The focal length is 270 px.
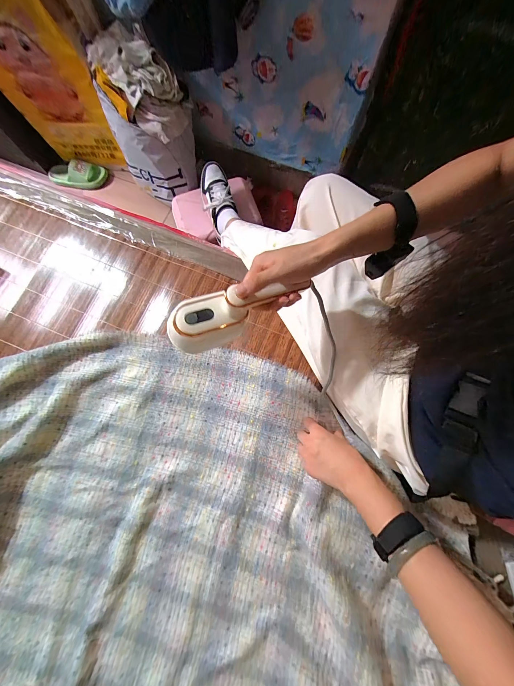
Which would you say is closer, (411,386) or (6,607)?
(411,386)

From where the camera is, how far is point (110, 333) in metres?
0.564

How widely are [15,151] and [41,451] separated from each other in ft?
4.068

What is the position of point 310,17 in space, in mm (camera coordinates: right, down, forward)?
(126, -766, 643)

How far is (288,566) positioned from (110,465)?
371 millimetres

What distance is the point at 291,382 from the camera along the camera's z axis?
55.4cm

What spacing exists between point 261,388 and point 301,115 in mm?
810

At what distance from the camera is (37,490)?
513 millimetres

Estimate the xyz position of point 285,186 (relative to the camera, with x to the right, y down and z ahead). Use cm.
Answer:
(11.1, -59.7, 104.7)

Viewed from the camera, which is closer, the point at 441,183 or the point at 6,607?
the point at 441,183

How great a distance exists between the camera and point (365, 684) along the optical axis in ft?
1.287

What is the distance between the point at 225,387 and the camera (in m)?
0.564

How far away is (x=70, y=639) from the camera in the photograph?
45.7 centimetres

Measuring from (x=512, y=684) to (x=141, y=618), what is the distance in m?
0.510

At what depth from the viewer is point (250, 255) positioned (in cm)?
63.2

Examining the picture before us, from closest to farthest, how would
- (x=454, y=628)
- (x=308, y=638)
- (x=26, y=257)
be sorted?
(x=454, y=628) < (x=308, y=638) < (x=26, y=257)

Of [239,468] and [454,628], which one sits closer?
[454,628]

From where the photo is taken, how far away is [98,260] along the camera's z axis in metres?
0.627

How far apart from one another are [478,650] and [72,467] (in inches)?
24.19

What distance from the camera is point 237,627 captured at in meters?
0.464

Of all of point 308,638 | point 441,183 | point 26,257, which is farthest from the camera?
point 26,257

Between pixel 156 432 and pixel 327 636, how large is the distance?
45.0 centimetres

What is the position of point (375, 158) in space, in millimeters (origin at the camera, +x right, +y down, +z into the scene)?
(369, -575, 854)
